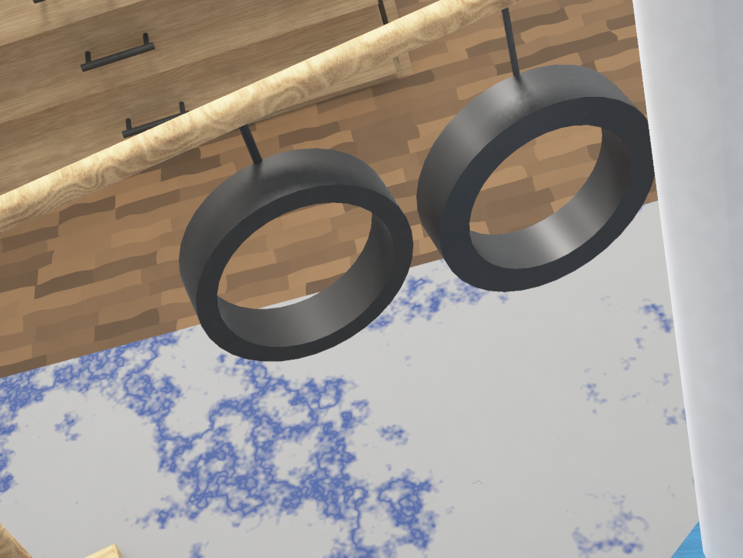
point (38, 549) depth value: 76 centimeters
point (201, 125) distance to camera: 44 centimeters
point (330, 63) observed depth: 45 centimeters
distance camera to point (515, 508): 70 centimeters
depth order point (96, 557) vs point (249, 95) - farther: point (96, 557)
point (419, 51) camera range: 195 centimeters
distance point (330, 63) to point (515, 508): 34 centimeters
